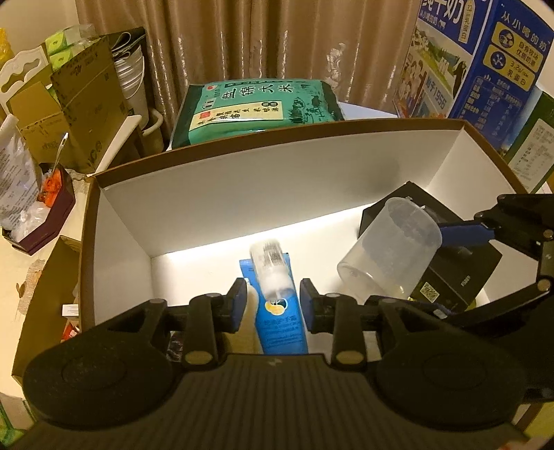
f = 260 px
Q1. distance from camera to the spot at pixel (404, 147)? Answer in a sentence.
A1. Seen from the camera, the spot at pixel (404, 147) lies at a depth of 21.0 centimeters.

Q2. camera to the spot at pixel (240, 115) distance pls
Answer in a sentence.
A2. The spot at pixel (240, 115) has a depth from the camera of 28.8 centimeters.

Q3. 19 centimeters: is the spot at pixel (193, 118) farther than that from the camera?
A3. yes

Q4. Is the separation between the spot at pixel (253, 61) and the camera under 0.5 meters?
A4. no

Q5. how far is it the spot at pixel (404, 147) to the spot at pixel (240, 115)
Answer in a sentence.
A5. Between the spot at pixel (404, 147) and the spot at pixel (240, 115), the distance is 18.7 centimeters.

